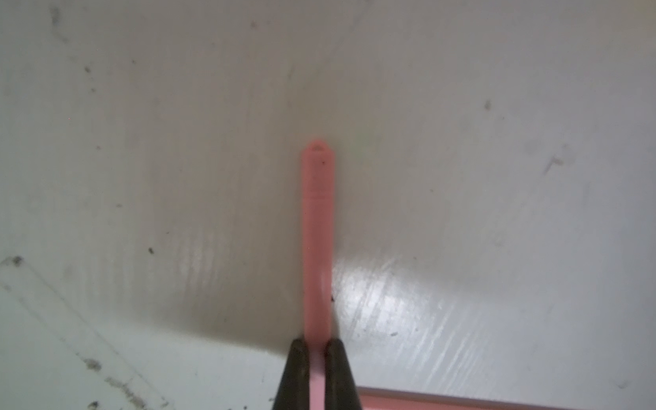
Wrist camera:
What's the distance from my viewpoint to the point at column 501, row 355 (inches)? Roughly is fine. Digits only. 4
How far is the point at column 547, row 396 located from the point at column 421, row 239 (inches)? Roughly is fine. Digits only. 4
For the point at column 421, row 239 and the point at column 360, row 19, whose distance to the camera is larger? point at column 421, row 239
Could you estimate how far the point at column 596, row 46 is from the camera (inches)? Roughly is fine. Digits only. 3
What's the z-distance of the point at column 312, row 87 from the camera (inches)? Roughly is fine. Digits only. 3
